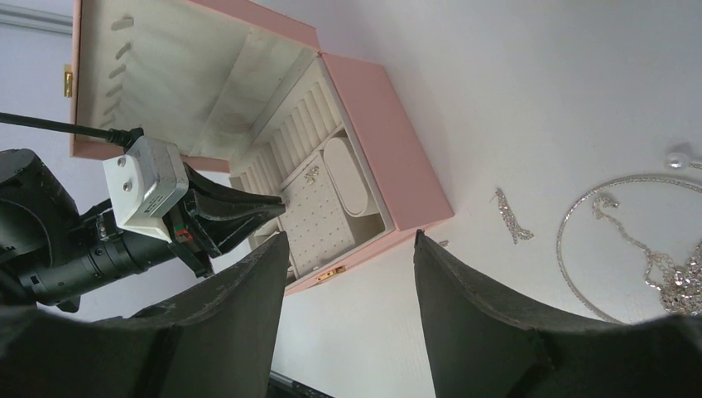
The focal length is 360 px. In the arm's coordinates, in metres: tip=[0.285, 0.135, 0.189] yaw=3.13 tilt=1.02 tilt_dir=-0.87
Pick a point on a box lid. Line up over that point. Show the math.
Box lid: pixel (184, 64)
Going straight down, the gripper lands at: (527, 189)
Gap right in the image ≈ -0.237 m
Gap up in the image ≈ 0.102 m
Image right, in the arm's axes = (cos(yaw), sin(yaw)) = (cos(3.13), sin(3.13)) = (-1.000, 0.012)
Image up, in the arm's axes = (-sin(yaw), cos(yaw)) = (-0.012, -1.000)
Move = gap right · image right + gap up · image up = -0.237 · (-1.000, 0.012) + 0.102 · (-0.012, -1.000) = (0.236, -0.105) m
Goal = tip + move = (0.285, 0.135) + (0.236, -0.105) = (0.521, 0.030) m
Length of the move = √(0.236² + (-0.105)²) = 0.258 m
Lined up before the move (within 0.02 m)? 0.258 ≥ 0.02, so no
